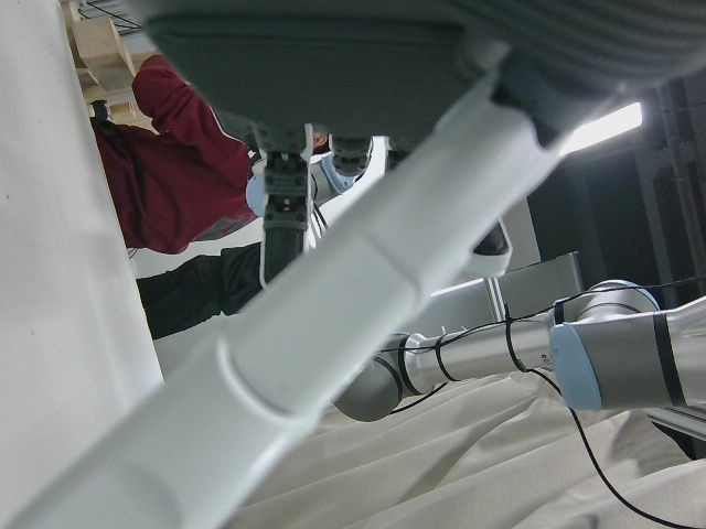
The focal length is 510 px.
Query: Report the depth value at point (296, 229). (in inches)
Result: 8.0in or so.
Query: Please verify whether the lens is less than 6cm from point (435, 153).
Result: no
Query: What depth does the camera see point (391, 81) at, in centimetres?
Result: Somewhere near 8.9cm.
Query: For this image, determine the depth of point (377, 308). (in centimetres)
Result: Depth: 7.9cm.
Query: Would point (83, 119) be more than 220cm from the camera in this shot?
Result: no
